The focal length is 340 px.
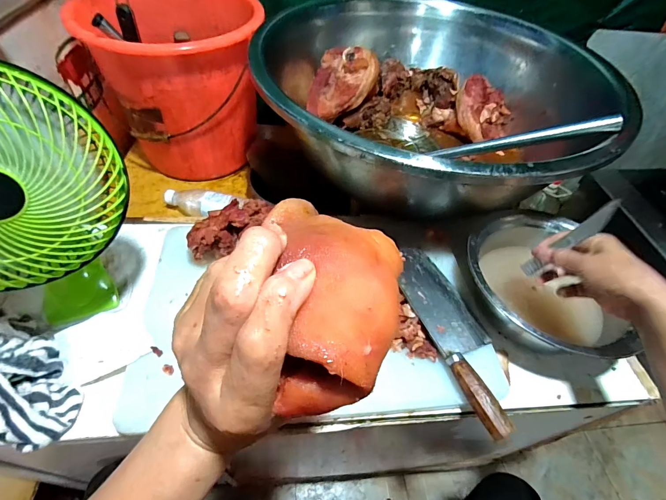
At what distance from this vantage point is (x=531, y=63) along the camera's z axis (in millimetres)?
762

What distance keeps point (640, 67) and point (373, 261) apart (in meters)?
1.60

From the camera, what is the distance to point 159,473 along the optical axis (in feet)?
0.65

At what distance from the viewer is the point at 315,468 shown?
3.106 ft

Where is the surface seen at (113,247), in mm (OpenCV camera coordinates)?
(-376, -5, 578)

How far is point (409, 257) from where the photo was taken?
559 mm

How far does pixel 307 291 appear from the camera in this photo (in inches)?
5.78

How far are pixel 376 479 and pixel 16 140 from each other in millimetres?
1064

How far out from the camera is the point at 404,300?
49.8cm

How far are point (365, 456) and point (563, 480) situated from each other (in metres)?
0.59

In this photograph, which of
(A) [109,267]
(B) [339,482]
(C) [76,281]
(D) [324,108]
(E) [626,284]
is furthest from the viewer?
(B) [339,482]

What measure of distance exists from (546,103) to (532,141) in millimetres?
315

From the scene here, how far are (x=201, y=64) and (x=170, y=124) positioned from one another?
0.14m

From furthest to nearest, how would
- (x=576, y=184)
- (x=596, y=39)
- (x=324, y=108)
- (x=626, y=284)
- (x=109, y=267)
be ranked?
(x=576, y=184), (x=596, y=39), (x=324, y=108), (x=109, y=267), (x=626, y=284)

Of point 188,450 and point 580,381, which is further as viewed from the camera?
point 580,381

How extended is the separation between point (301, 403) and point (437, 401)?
0.34 metres

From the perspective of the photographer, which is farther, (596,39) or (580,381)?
(596,39)

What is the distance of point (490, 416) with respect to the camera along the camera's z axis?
397 mm

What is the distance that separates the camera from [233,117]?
0.77 metres

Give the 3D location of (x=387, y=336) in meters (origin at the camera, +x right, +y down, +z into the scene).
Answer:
(0.025, 0.040, 0.158)

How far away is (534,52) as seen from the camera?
750mm

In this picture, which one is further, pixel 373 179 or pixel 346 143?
pixel 373 179

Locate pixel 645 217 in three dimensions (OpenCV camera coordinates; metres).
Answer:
(1.048, -0.110, 1.134)
